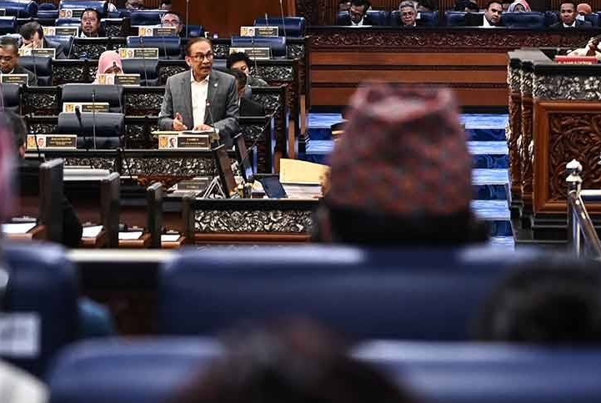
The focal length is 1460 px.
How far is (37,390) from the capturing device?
135 cm

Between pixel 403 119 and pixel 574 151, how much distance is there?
17.4 ft

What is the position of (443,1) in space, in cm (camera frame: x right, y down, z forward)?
(221, -311, 2267)

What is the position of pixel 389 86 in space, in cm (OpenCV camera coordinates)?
(14, -17, 221)

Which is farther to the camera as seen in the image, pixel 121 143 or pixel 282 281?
pixel 121 143

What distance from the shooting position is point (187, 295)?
5.87ft

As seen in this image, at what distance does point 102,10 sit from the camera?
2016cm

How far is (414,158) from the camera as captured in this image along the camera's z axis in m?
1.90

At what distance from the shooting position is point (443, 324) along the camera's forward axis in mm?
1804

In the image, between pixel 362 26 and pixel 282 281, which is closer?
pixel 282 281

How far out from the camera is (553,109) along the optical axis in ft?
23.0

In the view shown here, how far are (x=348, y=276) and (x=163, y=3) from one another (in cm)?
1824

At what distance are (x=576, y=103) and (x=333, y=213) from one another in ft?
17.1

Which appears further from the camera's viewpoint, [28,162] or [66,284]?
[28,162]

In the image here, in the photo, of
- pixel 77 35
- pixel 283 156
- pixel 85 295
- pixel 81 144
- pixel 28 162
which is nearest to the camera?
pixel 85 295

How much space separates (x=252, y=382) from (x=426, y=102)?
1.19m

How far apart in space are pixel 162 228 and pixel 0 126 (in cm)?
545

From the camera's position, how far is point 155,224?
19.5 feet

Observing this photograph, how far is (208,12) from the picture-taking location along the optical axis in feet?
58.2

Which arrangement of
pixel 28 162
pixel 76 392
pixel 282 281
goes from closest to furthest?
pixel 76 392 < pixel 282 281 < pixel 28 162

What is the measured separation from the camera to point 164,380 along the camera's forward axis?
51.1 inches

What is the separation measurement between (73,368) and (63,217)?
155 inches

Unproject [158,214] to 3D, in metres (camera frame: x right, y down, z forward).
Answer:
(-0.58, 0.05, 5.98)
